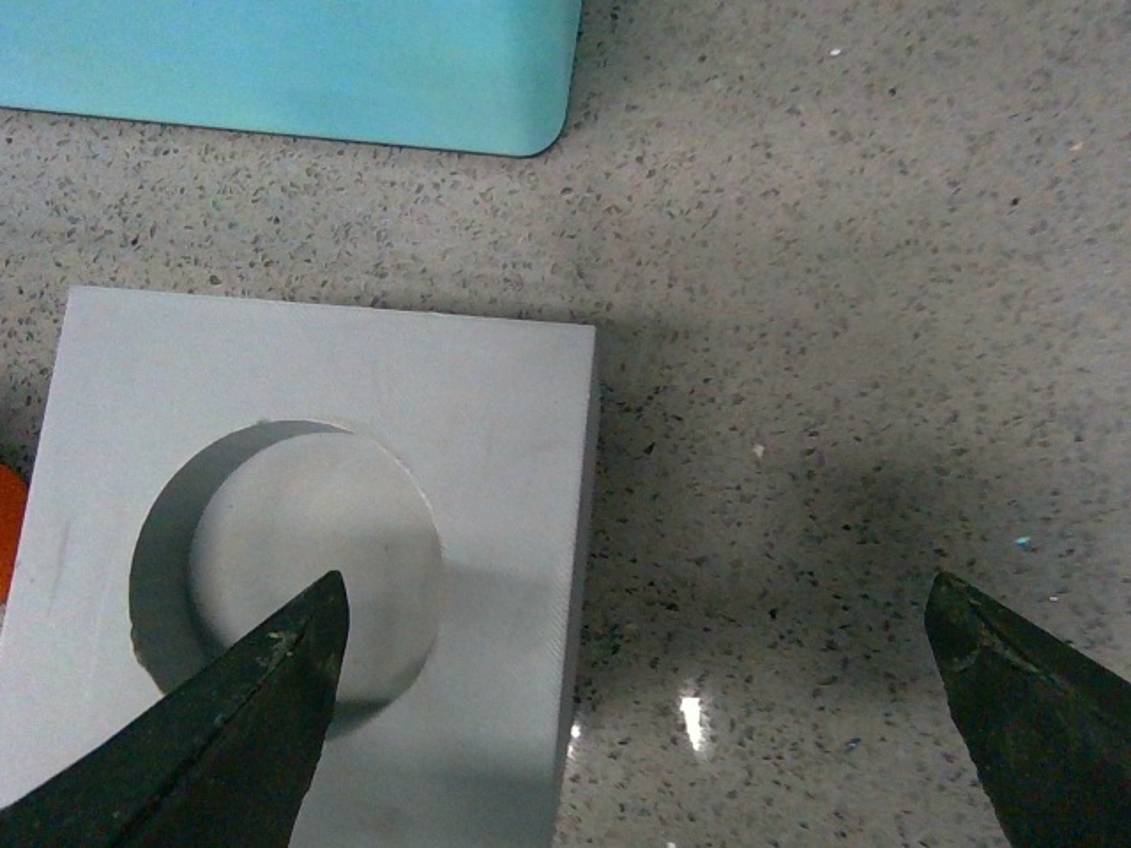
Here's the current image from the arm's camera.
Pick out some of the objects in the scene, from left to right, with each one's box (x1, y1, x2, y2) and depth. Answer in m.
- light blue plastic box: [0, 0, 581, 155]; 0.154 m
- gray block with hole: [0, 288, 596, 848]; 0.112 m

